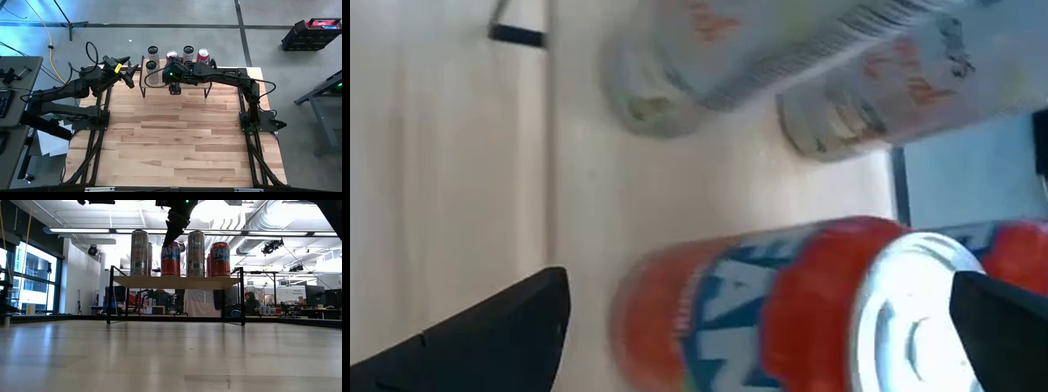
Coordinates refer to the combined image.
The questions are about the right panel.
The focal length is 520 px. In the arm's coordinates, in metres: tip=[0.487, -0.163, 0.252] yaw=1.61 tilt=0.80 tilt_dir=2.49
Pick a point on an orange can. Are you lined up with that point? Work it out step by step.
Orange can: pixel (761, 336)
Spot straight below the gripper: (737, 290)
Gap right in the image ≈ 0.003 m
Gap up in the image ≈ -0.010 m
Image right, in the arm's axes = (cos(yaw), sin(yaw)) = (cos(1.61), sin(1.61)) = (-0.039, 0.999)
Image up, in the arm's axes = (-sin(yaw), cos(yaw)) = (-0.999, -0.039)
Move = gap right × image right + gap up × image up = 0.003 × (-0.039, 0.999) + (-0.010) × (-0.999, -0.039) = (0.010, 0.003) m
Target = tip + move = (0.487, -0.163) + (0.010, 0.003) = (0.497, -0.160) m
Length of the move = √(0.010² + 0.003²) = 0.010 m
Lined up (within 0.02 m)? 0.010 < 0.02, so yes
